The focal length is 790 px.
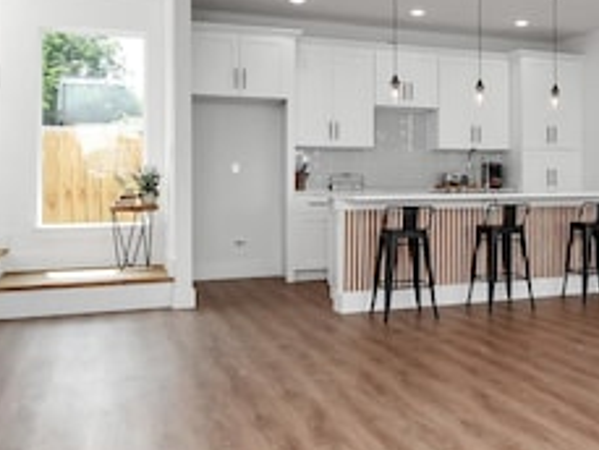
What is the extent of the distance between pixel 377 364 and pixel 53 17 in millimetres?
5118

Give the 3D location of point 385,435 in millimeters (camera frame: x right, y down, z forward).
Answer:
(373, 857, 3312)

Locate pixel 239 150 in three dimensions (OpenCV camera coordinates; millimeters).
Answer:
(-569, -817, 8824)

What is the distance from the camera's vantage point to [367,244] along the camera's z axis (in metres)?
6.42

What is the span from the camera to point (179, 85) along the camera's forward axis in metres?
6.68

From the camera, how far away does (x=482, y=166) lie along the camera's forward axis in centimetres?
945

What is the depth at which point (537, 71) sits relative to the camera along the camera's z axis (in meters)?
8.97

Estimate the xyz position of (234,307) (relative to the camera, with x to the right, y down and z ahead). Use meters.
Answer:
(-0.47, 0.66, 6.95)

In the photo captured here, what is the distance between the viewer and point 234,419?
369cm

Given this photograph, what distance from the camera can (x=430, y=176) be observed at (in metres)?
9.35

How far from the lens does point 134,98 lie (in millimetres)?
8236

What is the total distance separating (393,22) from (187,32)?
2.93 meters

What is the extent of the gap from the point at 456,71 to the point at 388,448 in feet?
21.3

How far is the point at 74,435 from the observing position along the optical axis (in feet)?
12.1

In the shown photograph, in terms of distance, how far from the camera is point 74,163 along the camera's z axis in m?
8.17

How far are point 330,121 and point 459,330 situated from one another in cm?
378

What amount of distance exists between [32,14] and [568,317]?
220 inches

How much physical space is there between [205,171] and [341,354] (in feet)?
13.9
